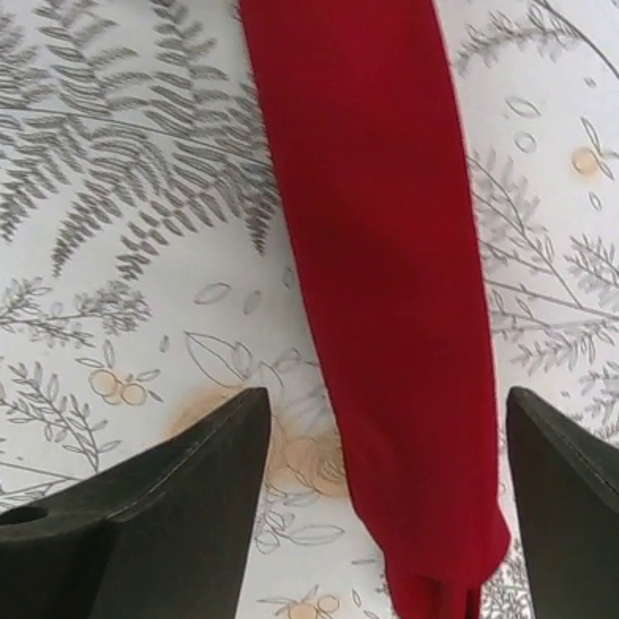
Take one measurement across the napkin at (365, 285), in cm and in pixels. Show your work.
Actual span ≈ 5.7 cm
Edge pixels: (303, 299), (479, 260)
Span in the image = √((479 − 303)² + (299 − 260)²) = 180 px
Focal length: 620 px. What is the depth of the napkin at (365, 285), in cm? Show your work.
Depth = focal length × actual span ÷ span in the image = 620 × 5.7 ÷ 180 = 19.6 cm
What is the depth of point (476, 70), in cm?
20.1
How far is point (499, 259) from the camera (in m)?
0.218
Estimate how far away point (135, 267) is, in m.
0.205
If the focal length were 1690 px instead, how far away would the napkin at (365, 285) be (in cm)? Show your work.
Depth = focal length × actual span ÷ span in the image = 1690 × 5.7 ÷ 180 = 53.5 cm
